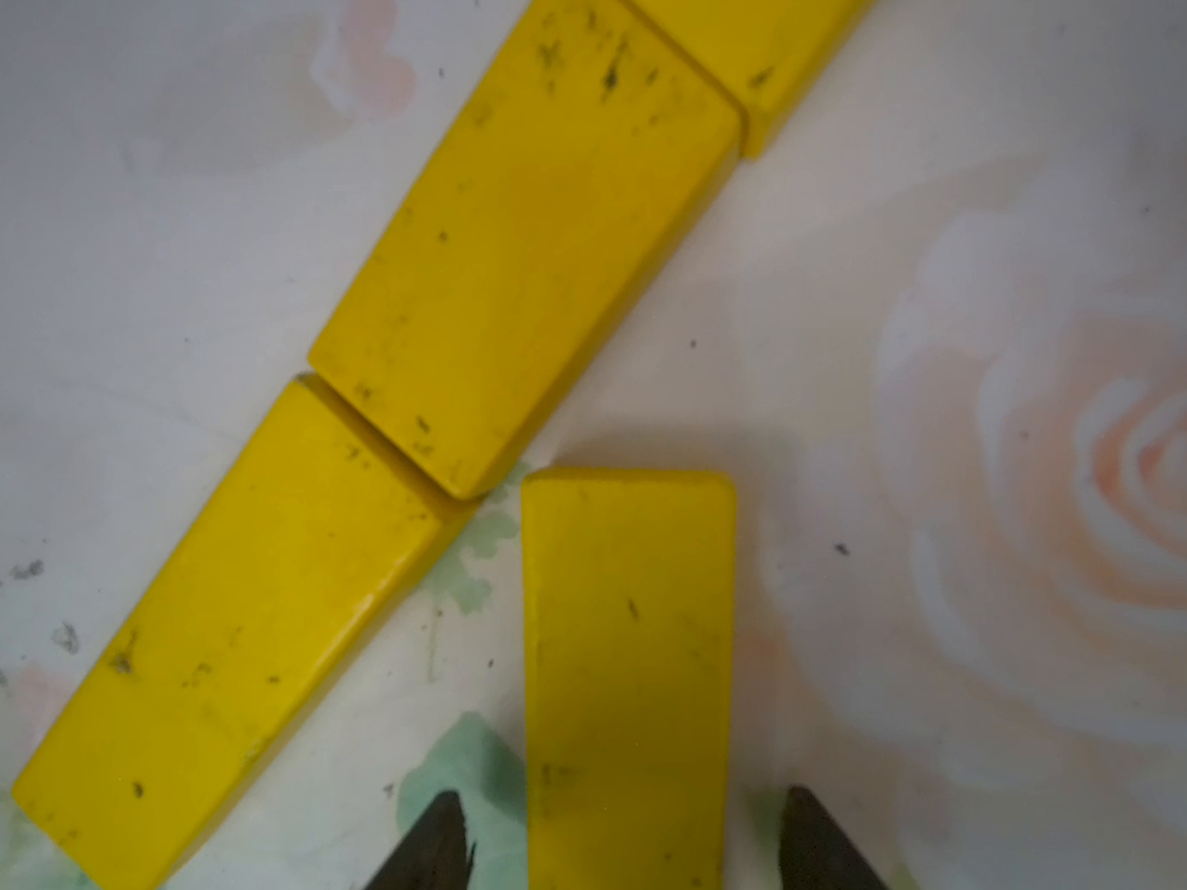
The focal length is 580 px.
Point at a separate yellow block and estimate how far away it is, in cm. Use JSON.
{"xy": [324, 525], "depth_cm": 8.6}
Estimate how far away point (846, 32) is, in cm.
8.2
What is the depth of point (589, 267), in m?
0.078
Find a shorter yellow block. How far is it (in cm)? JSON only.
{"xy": [587, 153], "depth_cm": 7.6}
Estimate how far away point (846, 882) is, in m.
0.072
